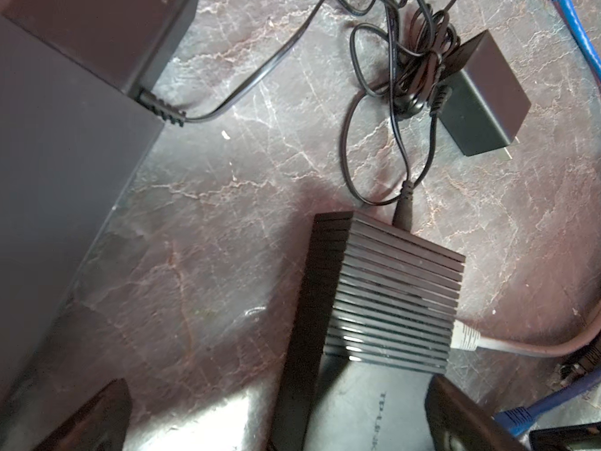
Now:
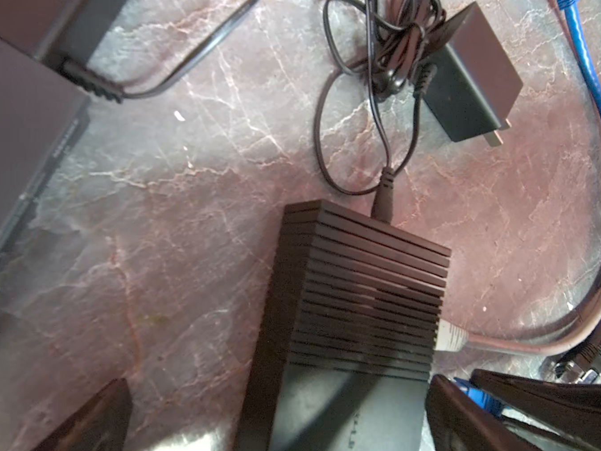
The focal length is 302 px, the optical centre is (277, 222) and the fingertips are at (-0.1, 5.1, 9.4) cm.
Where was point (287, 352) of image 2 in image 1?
[323, 346]
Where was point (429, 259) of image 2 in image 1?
[446, 265]
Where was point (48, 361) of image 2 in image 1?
[117, 349]
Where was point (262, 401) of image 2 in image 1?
[297, 391]
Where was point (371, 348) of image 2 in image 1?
[394, 344]
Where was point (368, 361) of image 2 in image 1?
[392, 356]
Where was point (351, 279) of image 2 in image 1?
[378, 282]
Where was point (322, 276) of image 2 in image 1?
[352, 280]
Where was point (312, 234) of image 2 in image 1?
[344, 242]
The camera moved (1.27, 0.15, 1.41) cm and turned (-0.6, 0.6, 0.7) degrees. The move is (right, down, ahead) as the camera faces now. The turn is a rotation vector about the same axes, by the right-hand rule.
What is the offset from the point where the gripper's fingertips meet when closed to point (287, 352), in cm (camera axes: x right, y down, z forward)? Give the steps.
Match in image 1: (323, 346)
Lens distortion: small
Without the rotation = (323, 346) rotated by (0.6, -0.6, -0.7) degrees = (321, 342)
Disparity in x = 321 − 287 = 34 px
Pixels from centre = 321 − 277 = 44 px
Depth = (focal length × move right − pixels from centre × move ahead) / disparity = (302 × 1.27 − 44 × 1.41) / 34 = (383.54 − 62.04) / 34 = 321.5 / 34 = 9.5 cm
Right of the camera ≈ 0.3 cm
Down from the camera ≈ 3.8 cm
Offset = (right, down, depth) − fingertips = (0.3, 3.8, 9.5) − (-0.1, 5.1, 9.4) = (0.4, -1.3, 0.1) cm
Between the fingers? maybe
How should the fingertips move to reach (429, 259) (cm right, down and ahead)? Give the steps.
Match in image 1: (446, 265)
Lens distortion: small
Without the rotation = (446, 265) rotated by (0.6, -0.6, -0.7) degrees = (442, 260)
Disparity in x = 442 − 429 = 13 px
Pixels from centre = 442 − 277 = 165 px
Depth = (focal length × move right − pixels from centre × move ahead) / disparity = (302 × 1.27 − 165 × 1.41) / 13 = (383.54 − 232.65) / 13 = 150.89 / 13 = 11.6 cm
Right of the camera = (x − centre x) × depth / focal length = (429 − 277) × 11.6 / 302 = 5.8 cm
Down from the camera = (y − centre y) × depth / focal length = (259 − 222) × 11.6 / 302 = 1.4 cm
Offset = (right, down, depth) − fingertips = (5.8, 1.4, 11.6) − (-0.1, 5.1, 9.4) = (5.9, -3.7, 2.2) cm
Between the fingers? no
